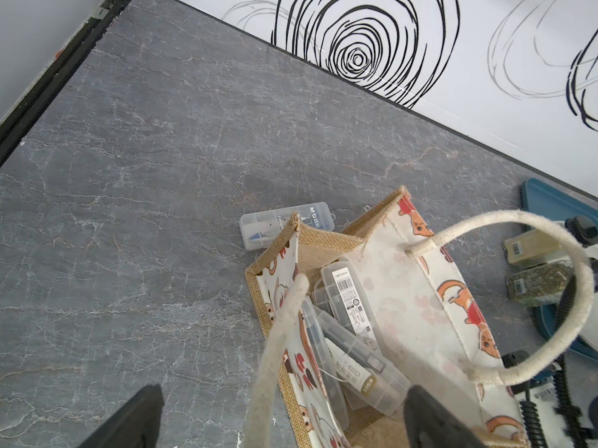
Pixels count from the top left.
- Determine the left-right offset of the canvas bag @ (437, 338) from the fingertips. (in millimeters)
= right by 149
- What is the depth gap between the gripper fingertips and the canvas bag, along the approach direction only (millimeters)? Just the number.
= 142
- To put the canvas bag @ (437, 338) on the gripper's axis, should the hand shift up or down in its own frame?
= down
